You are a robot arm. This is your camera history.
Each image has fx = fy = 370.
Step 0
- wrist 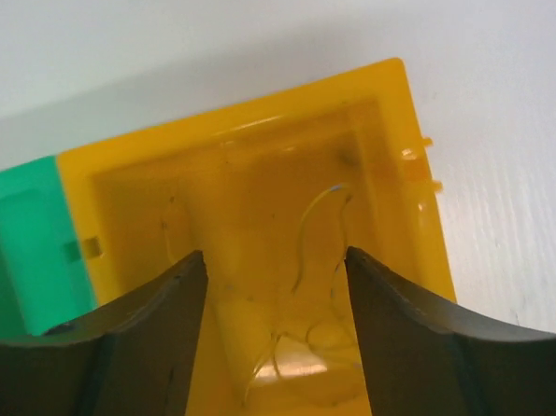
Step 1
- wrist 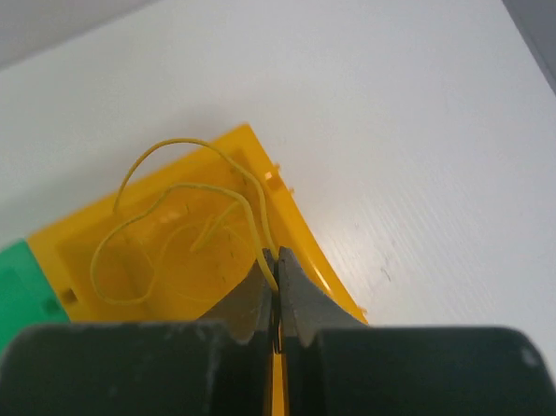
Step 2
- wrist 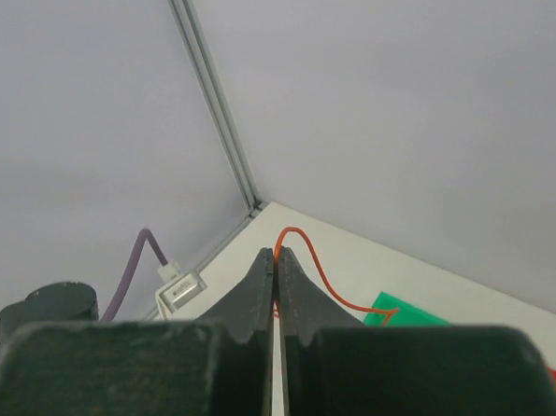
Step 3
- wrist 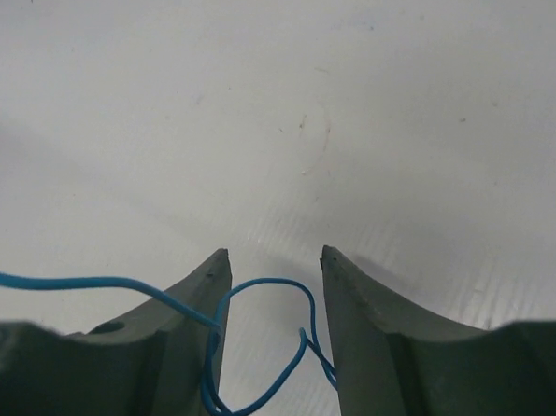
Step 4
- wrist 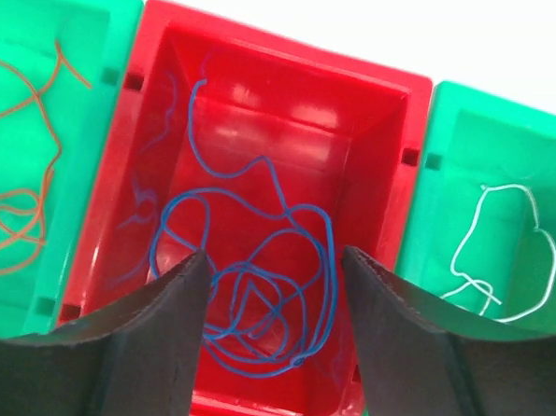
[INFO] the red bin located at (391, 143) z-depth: 0.156 m
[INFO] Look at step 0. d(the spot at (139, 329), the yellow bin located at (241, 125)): 0.071 m
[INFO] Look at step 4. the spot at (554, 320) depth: 0.190 m
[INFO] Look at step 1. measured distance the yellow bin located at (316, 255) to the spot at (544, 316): 0.214 m
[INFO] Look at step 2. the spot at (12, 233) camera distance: 0.555 m
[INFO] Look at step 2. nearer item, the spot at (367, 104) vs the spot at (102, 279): the spot at (367, 104)
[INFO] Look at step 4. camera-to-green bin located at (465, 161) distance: 0.203 m
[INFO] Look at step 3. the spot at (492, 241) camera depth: 0.171 m
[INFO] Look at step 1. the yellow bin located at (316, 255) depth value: 0.184 m
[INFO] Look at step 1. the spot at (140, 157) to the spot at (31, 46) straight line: 0.105 m
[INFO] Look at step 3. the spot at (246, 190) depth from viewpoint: 0.221 m
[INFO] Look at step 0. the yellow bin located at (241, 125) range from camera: 0.120 m
